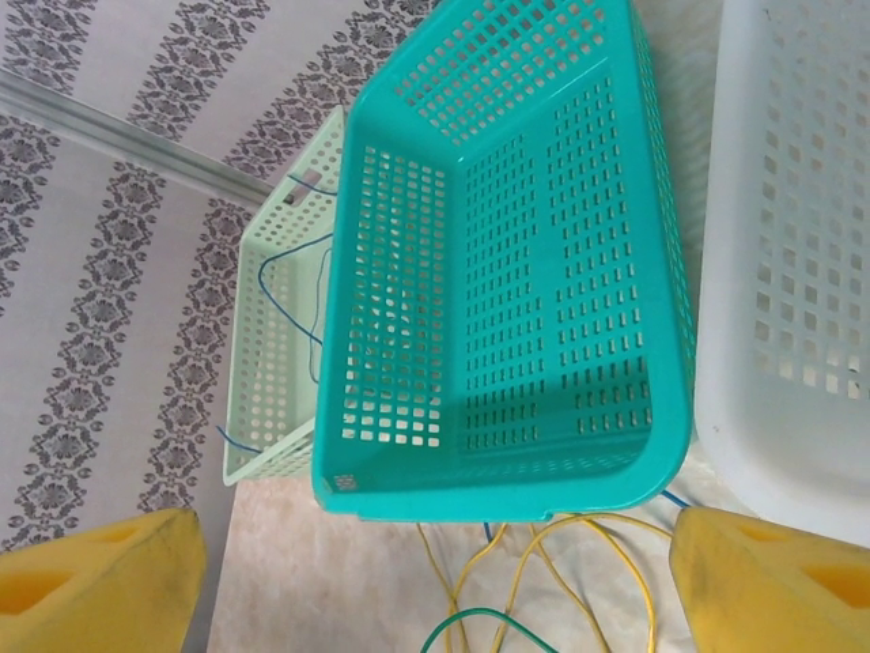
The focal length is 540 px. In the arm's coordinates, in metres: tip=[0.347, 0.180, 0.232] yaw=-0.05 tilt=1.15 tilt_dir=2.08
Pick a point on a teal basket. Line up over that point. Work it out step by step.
Teal basket: pixel (503, 272)
Where the gripper would land: (839, 555)
Offset right in the image ≈ -0.165 m
Offset up in the image ≈ 0.210 m
Image right, in the arm's axes = (cos(yaw), sin(yaw)) = (cos(-0.05), sin(-0.05)) = (0.999, -0.050)
Image up, in the arm's axes = (-sin(yaw), cos(yaw)) = (0.050, 0.999)
Move = offset right · image right + offset up · image up = -0.165 · (0.999, -0.050) + 0.210 · (0.050, 0.999) = (-0.154, 0.218) m
Goal = tip + move = (0.347, 0.180) + (-0.154, 0.218) = (0.193, 0.398) m
Length of the move = √((-0.154)² + 0.218²) = 0.267 m
Lined up before moving (within 0.02 m)? 0.267 ≥ 0.02, so no
